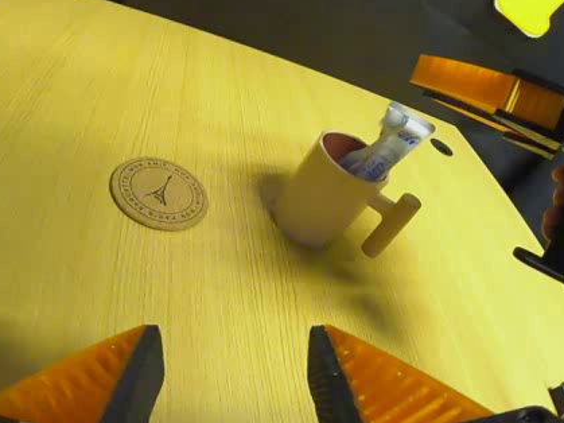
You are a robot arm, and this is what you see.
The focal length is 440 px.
<question>Tell which is farther away: the spot at pixel (84, 174) or the spot at pixel (514, 212).
(A) the spot at pixel (514, 212) (B) the spot at pixel (84, 174)</question>
<answer>A</answer>
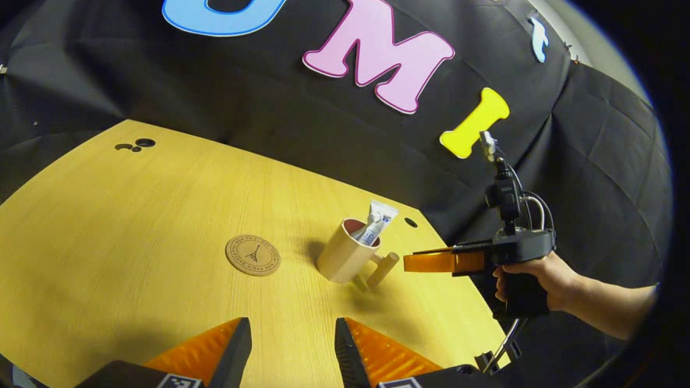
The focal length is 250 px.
<question>Tell which is farther away: the spot at pixel (492, 97) or the spot at pixel (133, 233).
(A) the spot at pixel (492, 97) (B) the spot at pixel (133, 233)</question>
<answer>A</answer>
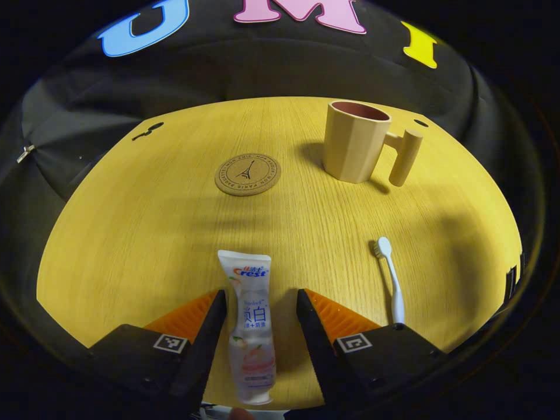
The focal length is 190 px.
<question>Tell which is farther away: the spot at pixel (351, 172) or the spot at pixel (338, 129).
(A) the spot at pixel (351, 172) (B) the spot at pixel (338, 129)</question>
<answer>A</answer>
